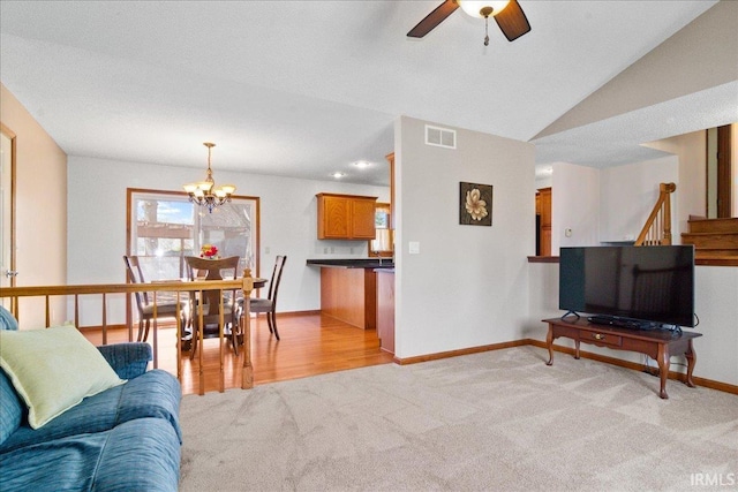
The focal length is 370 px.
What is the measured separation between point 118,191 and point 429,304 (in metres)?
4.81

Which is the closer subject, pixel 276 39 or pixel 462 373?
pixel 276 39

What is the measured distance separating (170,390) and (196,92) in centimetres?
245

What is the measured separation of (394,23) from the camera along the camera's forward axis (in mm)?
2781

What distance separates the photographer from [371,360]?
153 inches

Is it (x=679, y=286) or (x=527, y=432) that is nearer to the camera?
(x=527, y=432)

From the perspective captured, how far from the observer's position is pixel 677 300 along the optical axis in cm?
304

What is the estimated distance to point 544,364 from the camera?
3.73m

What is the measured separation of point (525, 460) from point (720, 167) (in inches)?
243

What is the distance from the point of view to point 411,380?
10.7ft

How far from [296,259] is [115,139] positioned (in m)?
3.21

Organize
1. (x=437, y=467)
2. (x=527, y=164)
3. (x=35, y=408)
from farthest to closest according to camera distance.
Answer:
1. (x=527, y=164)
2. (x=437, y=467)
3. (x=35, y=408)

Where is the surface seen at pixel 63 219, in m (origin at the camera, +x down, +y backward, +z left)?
(-0.36, -5.05, 4.11)

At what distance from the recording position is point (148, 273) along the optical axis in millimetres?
5746

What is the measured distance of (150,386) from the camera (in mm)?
1912

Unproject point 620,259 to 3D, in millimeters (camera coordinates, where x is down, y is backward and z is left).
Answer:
(127, -3432, -2306)

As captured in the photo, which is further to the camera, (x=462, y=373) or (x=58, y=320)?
(x=58, y=320)

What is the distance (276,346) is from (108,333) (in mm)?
2720

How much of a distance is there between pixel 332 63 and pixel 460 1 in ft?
4.48

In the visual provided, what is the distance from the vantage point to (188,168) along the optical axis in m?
5.95

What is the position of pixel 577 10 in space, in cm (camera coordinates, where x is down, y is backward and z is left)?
(-184, -293, -163)

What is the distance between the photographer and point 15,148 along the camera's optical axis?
3312 mm

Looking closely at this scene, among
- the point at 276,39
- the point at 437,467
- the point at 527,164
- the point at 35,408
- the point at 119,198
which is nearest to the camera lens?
the point at 35,408
